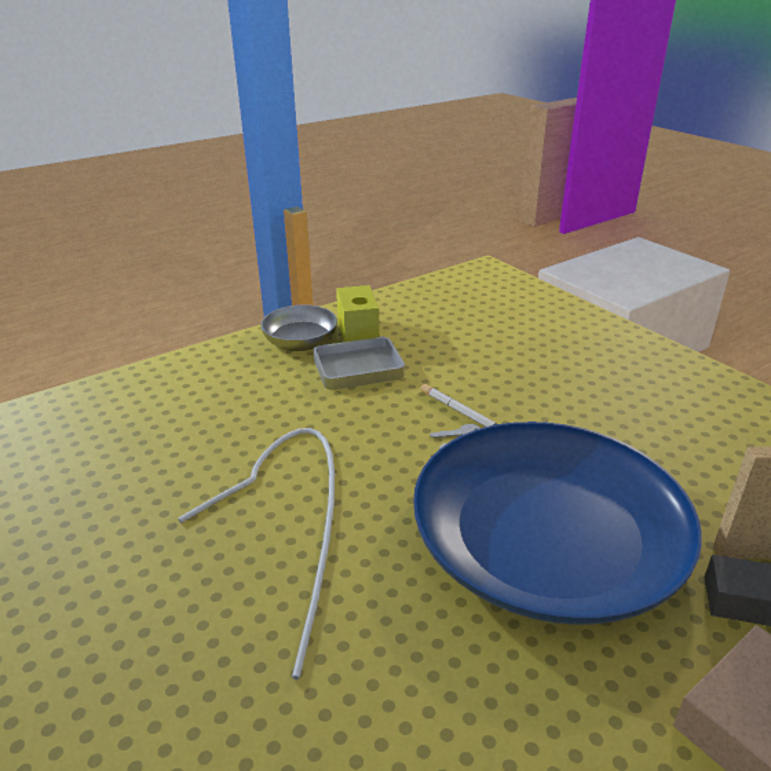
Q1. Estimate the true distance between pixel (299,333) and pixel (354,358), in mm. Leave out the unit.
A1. 93

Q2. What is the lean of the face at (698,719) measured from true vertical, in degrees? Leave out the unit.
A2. 1

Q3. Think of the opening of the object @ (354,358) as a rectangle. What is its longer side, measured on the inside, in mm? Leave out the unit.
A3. 86

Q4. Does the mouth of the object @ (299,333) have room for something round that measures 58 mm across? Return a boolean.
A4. True

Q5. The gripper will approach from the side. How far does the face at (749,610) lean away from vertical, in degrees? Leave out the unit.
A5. 0

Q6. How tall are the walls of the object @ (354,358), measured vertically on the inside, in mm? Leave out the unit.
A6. 12

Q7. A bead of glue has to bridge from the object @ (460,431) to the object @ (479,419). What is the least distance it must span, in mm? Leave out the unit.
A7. 5

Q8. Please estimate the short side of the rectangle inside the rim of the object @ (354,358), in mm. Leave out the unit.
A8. 68

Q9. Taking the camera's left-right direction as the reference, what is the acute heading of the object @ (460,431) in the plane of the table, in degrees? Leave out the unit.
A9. 8

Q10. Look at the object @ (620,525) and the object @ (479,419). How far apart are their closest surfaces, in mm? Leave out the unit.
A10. 24

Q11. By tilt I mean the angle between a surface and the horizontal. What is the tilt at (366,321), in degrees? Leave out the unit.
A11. 90

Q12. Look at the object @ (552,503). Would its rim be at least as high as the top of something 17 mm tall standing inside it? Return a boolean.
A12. True

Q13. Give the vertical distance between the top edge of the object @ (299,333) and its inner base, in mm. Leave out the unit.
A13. 19

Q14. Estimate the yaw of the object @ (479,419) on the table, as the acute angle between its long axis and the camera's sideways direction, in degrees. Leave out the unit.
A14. 47

